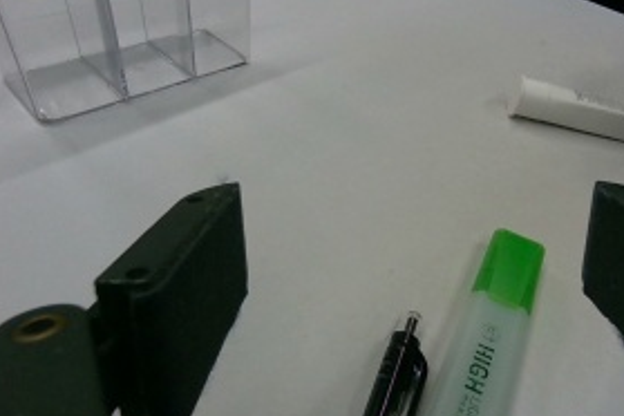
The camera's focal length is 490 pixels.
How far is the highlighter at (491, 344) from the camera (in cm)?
17.2
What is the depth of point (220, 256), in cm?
8.3
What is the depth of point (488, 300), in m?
0.180
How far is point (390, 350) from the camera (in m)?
0.168
